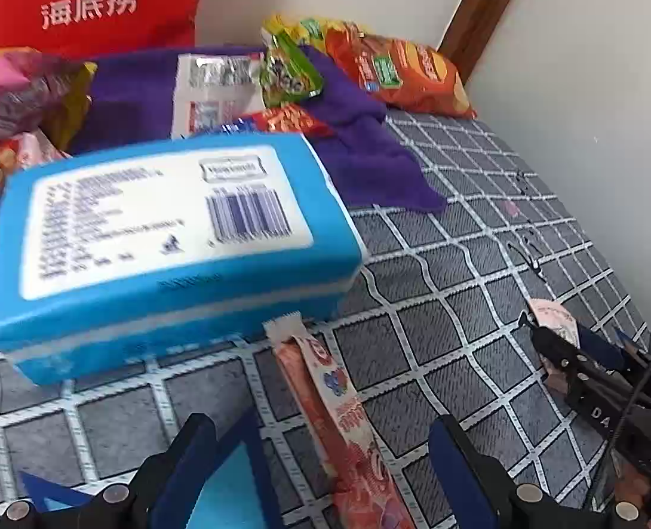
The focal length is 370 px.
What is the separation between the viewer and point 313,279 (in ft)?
0.49

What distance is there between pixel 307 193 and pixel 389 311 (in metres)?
0.09

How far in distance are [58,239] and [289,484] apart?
135mm

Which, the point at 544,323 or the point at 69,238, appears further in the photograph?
the point at 544,323

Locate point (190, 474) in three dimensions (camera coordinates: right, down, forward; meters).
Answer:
(-0.036, 0.054, 0.080)

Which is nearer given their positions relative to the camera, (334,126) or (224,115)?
(224,115)

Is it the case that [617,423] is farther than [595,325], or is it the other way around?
[595,325]

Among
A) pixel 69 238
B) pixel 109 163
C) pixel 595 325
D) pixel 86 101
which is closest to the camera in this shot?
pixel 69 238

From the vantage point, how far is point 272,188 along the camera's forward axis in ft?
0.51

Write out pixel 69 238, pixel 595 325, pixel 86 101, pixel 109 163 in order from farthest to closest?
pixel 595 325, pixel 86 101, pixel 109 163, pixel 69 238

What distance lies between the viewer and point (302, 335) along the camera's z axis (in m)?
0.13

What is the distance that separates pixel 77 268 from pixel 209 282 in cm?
4.9

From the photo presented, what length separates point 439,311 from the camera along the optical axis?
21.6 cm

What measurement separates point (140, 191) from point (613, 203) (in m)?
0.58

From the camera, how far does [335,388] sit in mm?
125

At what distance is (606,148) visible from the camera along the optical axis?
412mm

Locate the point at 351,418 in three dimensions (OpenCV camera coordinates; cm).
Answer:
(0.9, 5.5, 12.3)

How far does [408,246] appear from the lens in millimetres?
246

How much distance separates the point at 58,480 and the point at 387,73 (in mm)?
428

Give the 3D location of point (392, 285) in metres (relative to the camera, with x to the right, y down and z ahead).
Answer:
(0.040, 0.012, 0.217)

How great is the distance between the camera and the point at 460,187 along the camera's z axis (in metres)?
0.31

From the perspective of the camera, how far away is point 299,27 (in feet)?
1.22

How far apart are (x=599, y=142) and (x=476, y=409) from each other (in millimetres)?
493
